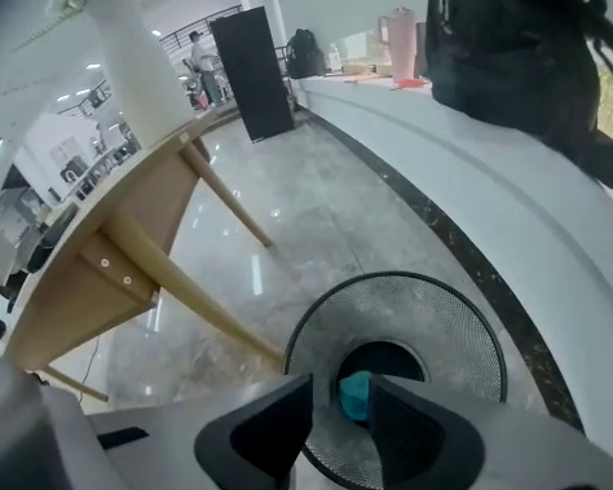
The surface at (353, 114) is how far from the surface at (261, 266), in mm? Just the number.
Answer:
785
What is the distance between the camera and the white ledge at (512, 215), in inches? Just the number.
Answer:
9.6
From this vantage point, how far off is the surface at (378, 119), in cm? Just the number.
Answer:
63.6
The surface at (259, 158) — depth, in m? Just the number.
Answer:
1.385
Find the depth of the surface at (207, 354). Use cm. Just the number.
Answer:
50.7
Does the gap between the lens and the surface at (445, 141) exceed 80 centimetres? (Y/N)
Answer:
N.
